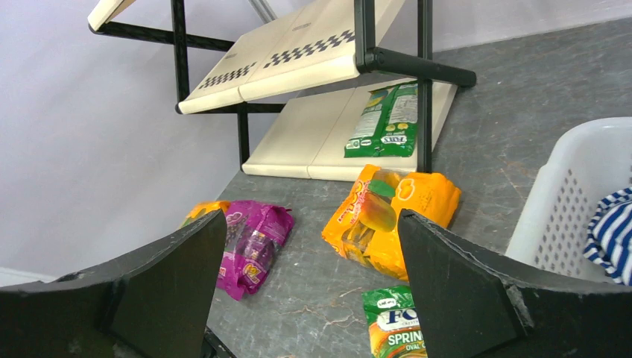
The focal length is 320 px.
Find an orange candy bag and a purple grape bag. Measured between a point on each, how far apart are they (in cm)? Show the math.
Orange candy bag: at (387, 192), depth: about 42.0 cm
Purple grape bag: at (259, 221), depth: about 54.5 cm
Offset in the image plane: about 19.5 cm
Depth offset = 54.5 - 42.0 = 12.5 cm
Distance = sqrt(offset in the image plane^2 + depth offset^2) = sqrt(19.5^2 + 12.5^2) = 23.2 cm
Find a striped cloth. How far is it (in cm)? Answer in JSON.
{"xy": [607, 251], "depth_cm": 27.8}
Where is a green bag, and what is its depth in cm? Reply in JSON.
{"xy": [396, 337], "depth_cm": 34.0}
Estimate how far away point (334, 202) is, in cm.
57.2
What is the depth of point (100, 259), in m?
0.73
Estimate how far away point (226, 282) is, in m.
0.52
